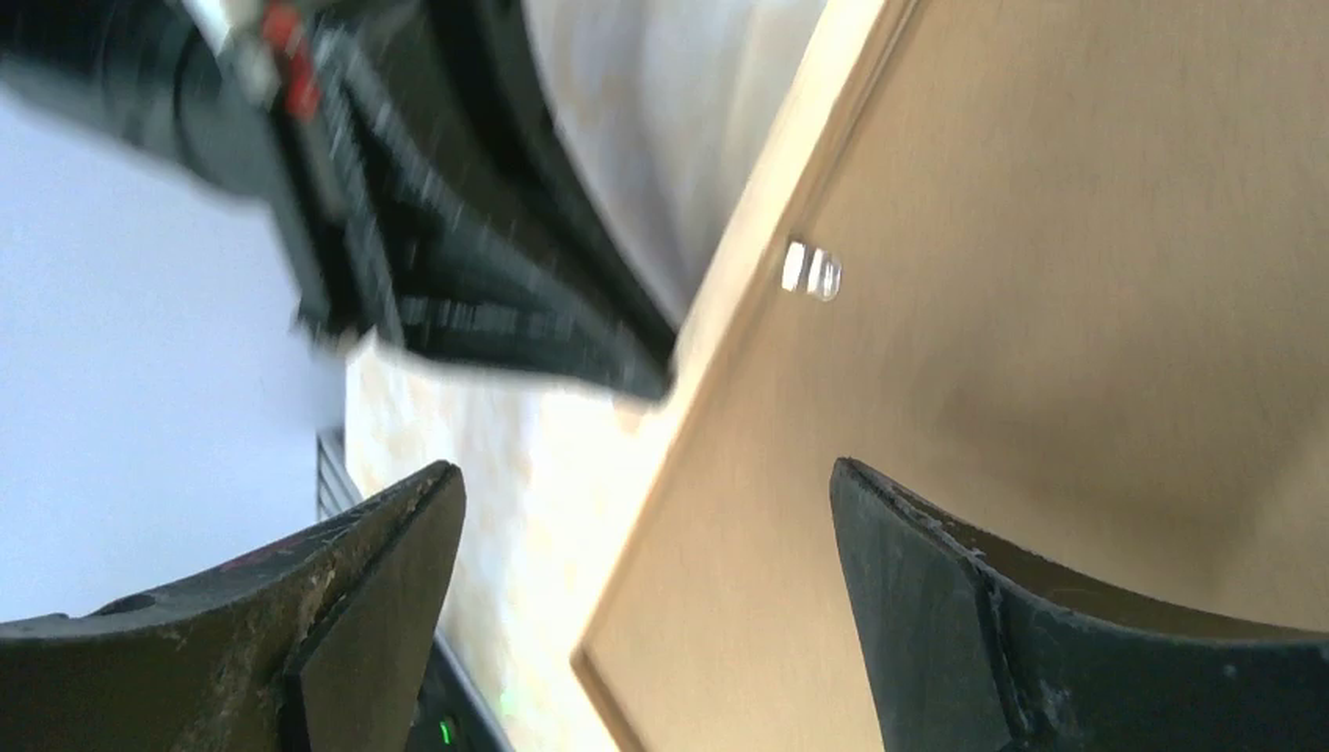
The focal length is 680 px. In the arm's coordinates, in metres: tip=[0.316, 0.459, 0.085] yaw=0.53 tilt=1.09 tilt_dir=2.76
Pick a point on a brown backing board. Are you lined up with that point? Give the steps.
Brown backing board: pixel (1058, 359)
Where the gripper would land if lowered straight down: (801, 444)
Error right in the image ≈ 0.062 m
Error up in the image ≈ 0.026 m
Image right, in the arm's axes = (cos(yaw), sin(yaw)) = (cos(0.53), sin(0.53)) = (0.863, 0.506)
Image up, in the arm's axes = (-sin(yaw), cos(yaw)) = (-0.506, 0.863)
Move = error right × image right + error up × image up = 0.062 × (0.863, 0.506) + 0.026 × (-0.506, 0.863) = (0.040, 0.054) m
New position = tip + move = (0.316, 0.459) + (0.040, 0.054) = (0.356, 0.513) m
Length of the move = √(0.040² + 0.054²) = 0.067 m
Lined up (within 0.02 m)? 0.067 ≥ 0.02, so no
